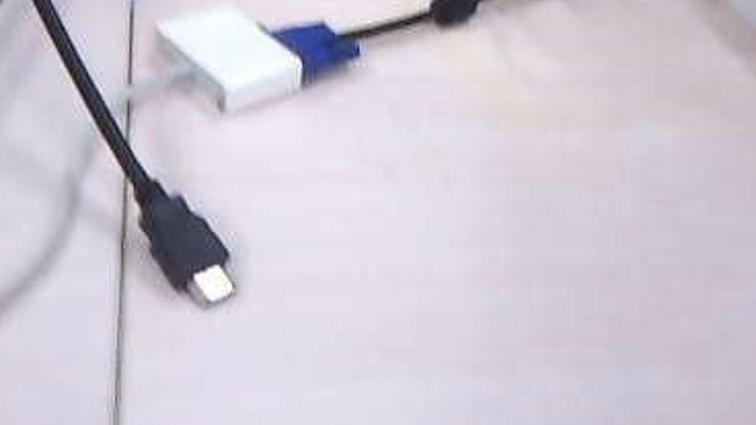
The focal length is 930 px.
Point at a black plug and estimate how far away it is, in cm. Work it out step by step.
Pixel: (187, 247)
Endpoints: (147, 194), (223, 301)
Size in pixels = sqrt((223 - 147)^2 + (301 - 194)^2) = 131 px
Physical size: about 4.4 cm
Distance = focal length * physical size / size in pixels = 930 * 4.4 / 131 = 31.2 cm
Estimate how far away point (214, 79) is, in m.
0.381
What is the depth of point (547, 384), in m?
0.282
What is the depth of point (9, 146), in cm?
35.0
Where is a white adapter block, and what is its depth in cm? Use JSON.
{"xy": [237, 58], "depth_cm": 39.1}
